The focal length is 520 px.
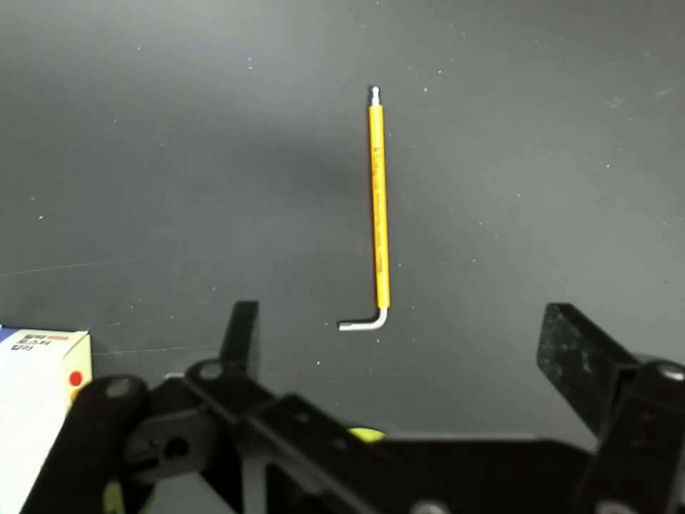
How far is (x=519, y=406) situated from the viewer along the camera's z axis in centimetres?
39.4

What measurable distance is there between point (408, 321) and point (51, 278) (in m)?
0.253

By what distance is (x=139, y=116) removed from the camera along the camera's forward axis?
32.6cm

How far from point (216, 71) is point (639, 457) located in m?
0.304

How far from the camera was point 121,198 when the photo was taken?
0.340 m

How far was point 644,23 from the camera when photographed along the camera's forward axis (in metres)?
0.323

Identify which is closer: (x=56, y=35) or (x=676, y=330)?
(x=56, y=35)

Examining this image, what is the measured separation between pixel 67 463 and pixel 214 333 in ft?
0.953

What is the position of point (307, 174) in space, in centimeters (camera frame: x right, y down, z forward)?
(-2.3, -5.4, 34.1)

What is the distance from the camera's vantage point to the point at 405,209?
35.0cm

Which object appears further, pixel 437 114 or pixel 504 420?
pixel 504 420

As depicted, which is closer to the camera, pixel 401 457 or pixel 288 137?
pixel 401 457

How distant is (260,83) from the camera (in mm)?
323

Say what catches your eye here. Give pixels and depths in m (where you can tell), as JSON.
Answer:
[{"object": "cup", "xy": [366, 434]}, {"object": "pen", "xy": [379, 206], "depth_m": 0.346}]

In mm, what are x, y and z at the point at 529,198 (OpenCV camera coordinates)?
(121, -38, 351)

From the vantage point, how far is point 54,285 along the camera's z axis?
0.357m

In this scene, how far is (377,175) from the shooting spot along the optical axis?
13.41 inches

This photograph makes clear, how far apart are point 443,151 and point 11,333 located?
0.320 meters
